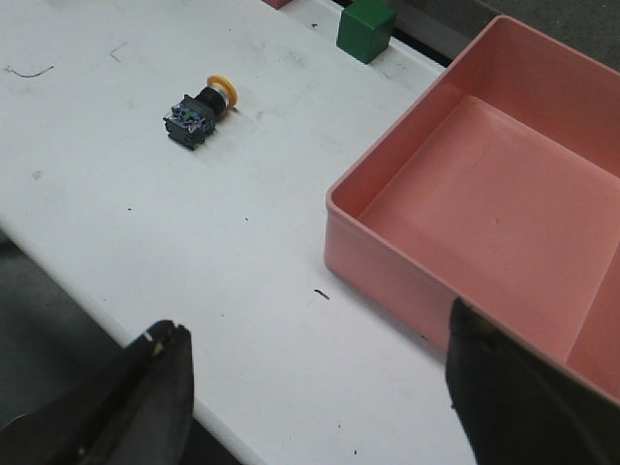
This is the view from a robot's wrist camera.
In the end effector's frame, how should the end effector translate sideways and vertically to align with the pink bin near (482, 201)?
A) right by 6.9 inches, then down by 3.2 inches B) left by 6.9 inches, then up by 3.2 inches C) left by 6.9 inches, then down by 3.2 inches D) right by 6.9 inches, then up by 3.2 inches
A)

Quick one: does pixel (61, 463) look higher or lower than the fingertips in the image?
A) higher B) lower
B)

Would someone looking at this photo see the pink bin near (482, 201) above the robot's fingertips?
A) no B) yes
B)

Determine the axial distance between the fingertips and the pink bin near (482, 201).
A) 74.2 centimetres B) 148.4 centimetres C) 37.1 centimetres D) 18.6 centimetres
C)

